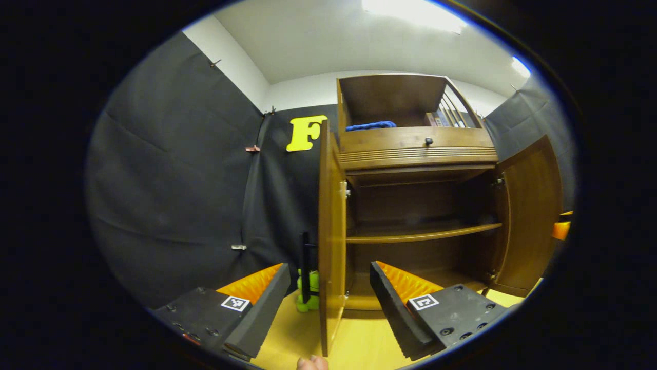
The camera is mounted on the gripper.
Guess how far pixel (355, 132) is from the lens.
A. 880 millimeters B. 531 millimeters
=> B
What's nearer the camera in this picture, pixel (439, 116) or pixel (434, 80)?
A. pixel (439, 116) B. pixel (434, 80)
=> B
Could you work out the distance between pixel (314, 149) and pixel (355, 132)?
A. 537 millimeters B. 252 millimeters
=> A
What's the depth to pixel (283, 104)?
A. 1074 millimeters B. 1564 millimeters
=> B
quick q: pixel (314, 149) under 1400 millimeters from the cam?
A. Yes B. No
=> A
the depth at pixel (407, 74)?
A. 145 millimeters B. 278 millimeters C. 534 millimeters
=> C
